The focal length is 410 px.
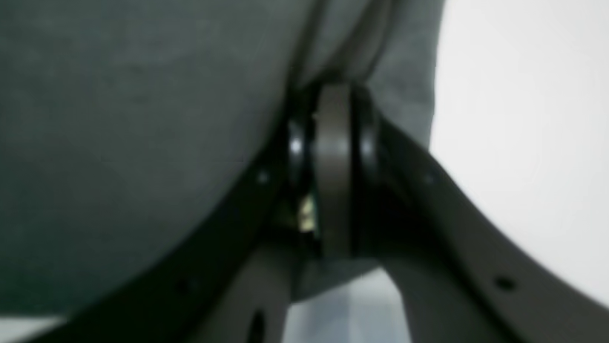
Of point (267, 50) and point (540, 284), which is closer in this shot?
point (540, 284)

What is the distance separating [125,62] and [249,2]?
4.2 centimetres

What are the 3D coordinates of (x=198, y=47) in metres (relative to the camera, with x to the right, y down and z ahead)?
(-0.033, -0.039, 0.128)

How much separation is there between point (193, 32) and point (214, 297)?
94 millimetres

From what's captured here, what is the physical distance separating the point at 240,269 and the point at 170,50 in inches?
3.46

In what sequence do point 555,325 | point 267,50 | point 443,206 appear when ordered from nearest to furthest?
1. point 555,325
2. point 443,206
3. point 267,50

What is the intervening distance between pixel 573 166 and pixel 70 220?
18.2 cm

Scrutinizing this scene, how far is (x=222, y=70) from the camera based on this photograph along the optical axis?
129mm

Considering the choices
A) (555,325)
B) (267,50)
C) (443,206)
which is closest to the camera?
(555,325)

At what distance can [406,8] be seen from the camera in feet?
0.419

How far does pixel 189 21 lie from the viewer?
0.127m

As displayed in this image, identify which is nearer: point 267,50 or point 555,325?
point 555,325

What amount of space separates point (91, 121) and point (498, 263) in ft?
0.403

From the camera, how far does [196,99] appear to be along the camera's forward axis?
0.426 feet

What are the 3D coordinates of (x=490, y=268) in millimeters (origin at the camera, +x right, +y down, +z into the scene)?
(28, 14, 59)

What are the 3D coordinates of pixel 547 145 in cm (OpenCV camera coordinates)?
(9.4, -1.0, 14.9)

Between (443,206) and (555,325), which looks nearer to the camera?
(555,325)

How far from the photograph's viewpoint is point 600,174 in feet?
0.496

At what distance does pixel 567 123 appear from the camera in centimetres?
14.7

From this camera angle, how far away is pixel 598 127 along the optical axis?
147 millimetres

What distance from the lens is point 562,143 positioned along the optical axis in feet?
0.489

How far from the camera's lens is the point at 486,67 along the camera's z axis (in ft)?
0.468
